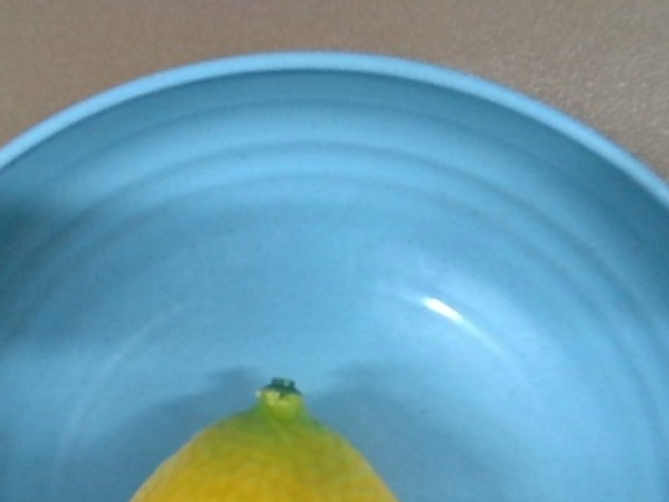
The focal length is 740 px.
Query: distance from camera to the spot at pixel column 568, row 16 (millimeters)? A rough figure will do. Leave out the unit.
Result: 158
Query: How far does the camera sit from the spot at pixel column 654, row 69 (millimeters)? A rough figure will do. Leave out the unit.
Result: 158
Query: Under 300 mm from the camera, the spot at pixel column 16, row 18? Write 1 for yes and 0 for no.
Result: 1
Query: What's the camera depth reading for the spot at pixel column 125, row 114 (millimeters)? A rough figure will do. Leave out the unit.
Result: 131
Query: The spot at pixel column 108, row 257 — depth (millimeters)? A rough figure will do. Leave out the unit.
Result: 146
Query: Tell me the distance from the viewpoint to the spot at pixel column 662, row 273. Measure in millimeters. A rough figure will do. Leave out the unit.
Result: 143
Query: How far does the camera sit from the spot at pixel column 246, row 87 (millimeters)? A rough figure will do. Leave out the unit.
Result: 135
